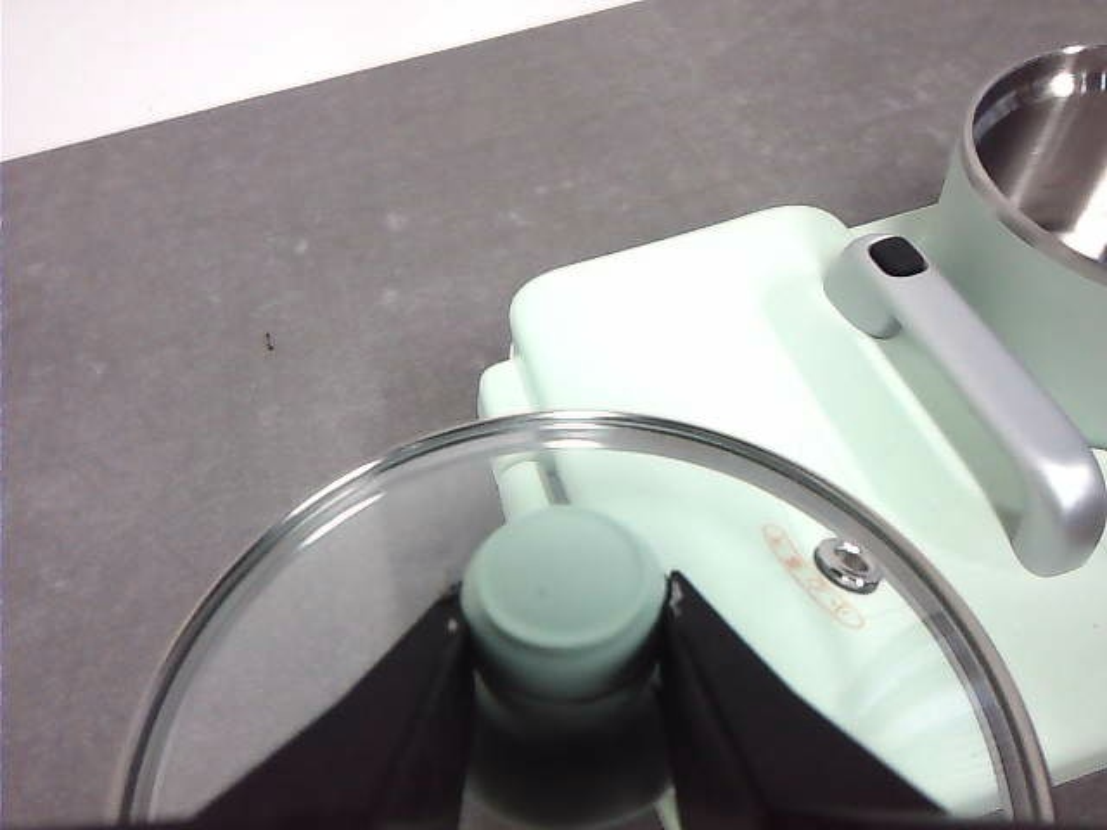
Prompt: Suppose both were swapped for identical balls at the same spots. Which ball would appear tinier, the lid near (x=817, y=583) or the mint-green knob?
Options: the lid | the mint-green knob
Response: the lid

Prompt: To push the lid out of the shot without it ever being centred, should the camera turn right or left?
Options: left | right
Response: left

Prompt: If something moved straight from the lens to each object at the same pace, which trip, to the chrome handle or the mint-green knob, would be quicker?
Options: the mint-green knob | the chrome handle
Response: the mint-green knob

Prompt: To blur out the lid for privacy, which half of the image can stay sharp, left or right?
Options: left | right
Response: left

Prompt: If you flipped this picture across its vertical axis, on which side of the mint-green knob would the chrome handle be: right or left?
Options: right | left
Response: left

